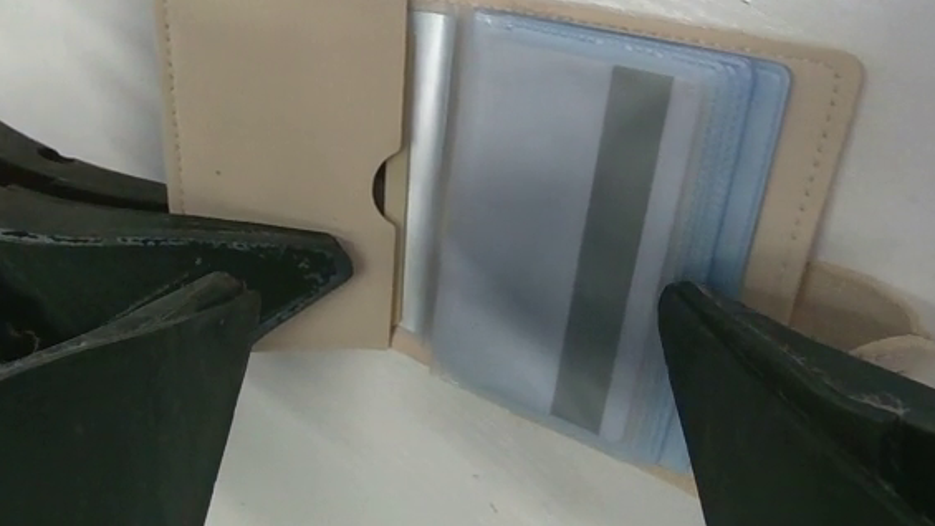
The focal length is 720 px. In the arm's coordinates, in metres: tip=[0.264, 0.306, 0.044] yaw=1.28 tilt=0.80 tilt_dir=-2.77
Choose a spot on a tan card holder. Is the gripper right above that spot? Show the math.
Tan card holder: at (285, 47)
Spot straight below the gripper: (529, 249)
Offset right in the picture ≈ -0.057 m
Offset up in the picture ≈ 0.048 m
Picture right, in the arm's axes = (cos(yaw), sin(yaw)) = (cos(1.28), sin(1.28)) = (0.287, 0.958)
Picture up, in the arm's axes = (-sin(yaw), cos(yaw)) = (-0.958, 0.287)
Move = offset right · picture right + offset up · picture up = -0.057 · (0.287, 0.958) + 0.048 · (-0.958, 0.287) = (-0.062, -0.041) m
Target = tip + move = (0.264, 0.306) + (-0.062, -0.041) = (0.202, 0.265) m
Length of the move = √((-0.062)² + (-0.041)²) = 0.074 m
Lined up (within 0.02 m)? 0.074 ≥ 0.02, so no
